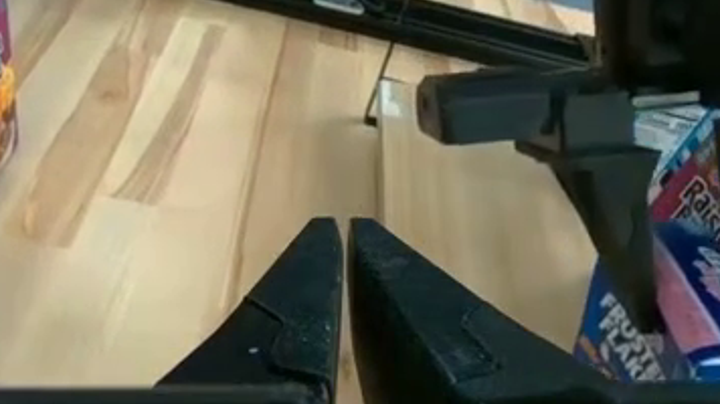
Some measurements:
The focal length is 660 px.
### Judge whether the surface at x=557, y=150 lies more than 9 centimetres away from the camera. Reply YES or NO.
YES

### Judge whether the surface at x=253, y=124 lies more than 90 centimetres away from the camera. Reply YES or NO.
NO

### Judge whether the surface at x=7, y=63 lies more than 28 centimetres away from the camera. Reply YES or NO.
YES

### Judge whether the surface at x=25, y=332 lies more than 66 centimetres away from the camera. Reply YES or NO.
NO

### Judge whether the surface at x=411, y=104 lies more than 40 centimetres away from the camera. Reply YES or NO.
YES

### Judge whether the surface at x=75, y=35 lies more than 90 centimetres away from the camera. Reply YES or NO.
NO

### Is the surface at x=684, y=176 less than 29 centimetres out from the lens? Reply YES or NO.
NO

### How long would a straight line from the surface at x=253, y=124 to the surface at x=75, y=35 be? In cm, please.
My estimate is 17.7 centimetres.

